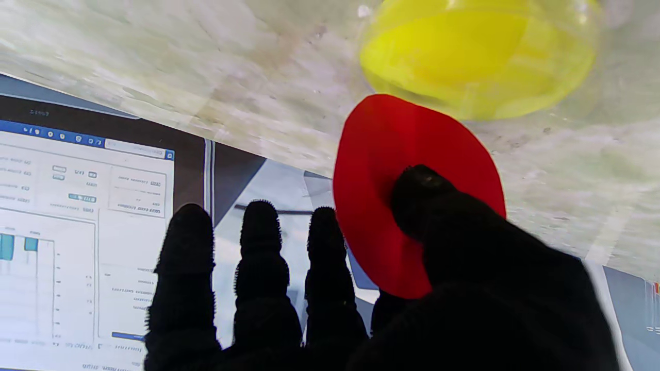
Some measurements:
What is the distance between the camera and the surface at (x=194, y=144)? about 15.1 inches
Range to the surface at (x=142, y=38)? about 5.8 inches
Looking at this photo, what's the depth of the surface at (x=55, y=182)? about 13.6 inches
